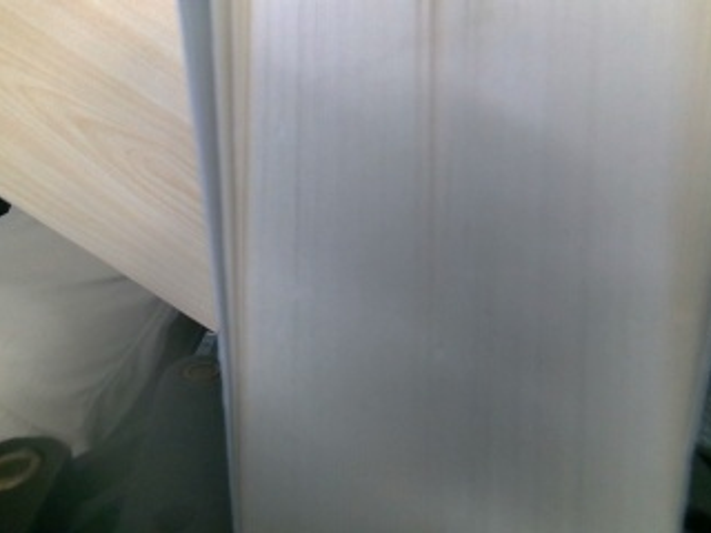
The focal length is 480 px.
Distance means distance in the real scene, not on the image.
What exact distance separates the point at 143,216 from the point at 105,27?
120 millimetres

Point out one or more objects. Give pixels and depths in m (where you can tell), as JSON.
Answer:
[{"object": "worktop", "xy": [54, 134], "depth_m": 0.299}, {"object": "book", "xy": [454, 267]}]

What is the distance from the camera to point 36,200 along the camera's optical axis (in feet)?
1.00

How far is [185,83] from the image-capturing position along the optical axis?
295 mm

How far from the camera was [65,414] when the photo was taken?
1.314 ft

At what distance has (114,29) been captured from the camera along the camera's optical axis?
0.955 feet

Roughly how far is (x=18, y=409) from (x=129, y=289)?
139 millimetres

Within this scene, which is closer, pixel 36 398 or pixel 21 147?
pixel 21 147

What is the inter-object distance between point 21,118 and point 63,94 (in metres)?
0.03

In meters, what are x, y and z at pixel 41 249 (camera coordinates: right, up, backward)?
(-0.265, 0.014, -0.389)

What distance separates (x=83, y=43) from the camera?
0.958 ft

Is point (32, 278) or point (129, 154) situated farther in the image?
point (32, 278)

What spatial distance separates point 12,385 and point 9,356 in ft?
0.08

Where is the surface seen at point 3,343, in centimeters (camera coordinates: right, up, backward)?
(-29.1, -6.4, -37.9)

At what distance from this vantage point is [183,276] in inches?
12.24

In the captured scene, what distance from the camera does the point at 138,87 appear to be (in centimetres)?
29.6

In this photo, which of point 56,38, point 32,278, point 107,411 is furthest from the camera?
point 107,411

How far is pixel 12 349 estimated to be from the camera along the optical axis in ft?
1.24
